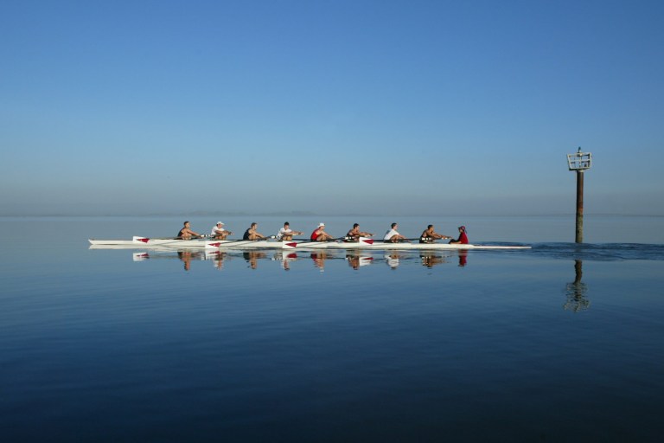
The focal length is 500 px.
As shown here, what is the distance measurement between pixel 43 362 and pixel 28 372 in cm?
58

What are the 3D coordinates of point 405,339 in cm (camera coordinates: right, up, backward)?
(166, -269, -1127)

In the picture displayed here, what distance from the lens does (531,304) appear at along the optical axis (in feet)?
51.4

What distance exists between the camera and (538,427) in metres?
6.72

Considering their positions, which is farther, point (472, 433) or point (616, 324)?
point (616, 324)

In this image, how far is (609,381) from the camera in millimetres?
8430

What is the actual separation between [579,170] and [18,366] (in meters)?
47.3

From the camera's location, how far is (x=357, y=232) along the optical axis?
3944cm

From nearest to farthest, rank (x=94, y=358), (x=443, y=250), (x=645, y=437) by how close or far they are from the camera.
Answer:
(x=645, y=437)
(x=94, y=358)
(x=443, y=250)

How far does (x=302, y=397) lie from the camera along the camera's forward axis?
25.5 feet

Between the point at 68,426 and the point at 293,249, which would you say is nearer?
the point at 68,426

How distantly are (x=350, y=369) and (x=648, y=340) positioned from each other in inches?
274

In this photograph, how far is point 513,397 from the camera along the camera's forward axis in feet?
25.5

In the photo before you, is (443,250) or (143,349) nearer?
(143,349)

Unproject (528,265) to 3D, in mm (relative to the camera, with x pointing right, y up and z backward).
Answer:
(10947, -2430, -27562)

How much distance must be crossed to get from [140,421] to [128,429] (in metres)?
0.25

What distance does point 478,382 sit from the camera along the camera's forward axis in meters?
8.45

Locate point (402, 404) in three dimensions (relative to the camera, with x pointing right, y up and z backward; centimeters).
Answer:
(107, -277, -750)

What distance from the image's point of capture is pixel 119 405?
7445mm

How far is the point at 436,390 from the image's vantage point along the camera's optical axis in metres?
8.05

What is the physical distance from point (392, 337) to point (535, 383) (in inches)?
148

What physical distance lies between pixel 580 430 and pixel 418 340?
474 centimetres

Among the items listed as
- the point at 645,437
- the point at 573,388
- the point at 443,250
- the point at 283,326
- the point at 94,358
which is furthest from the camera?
the point at 443,250
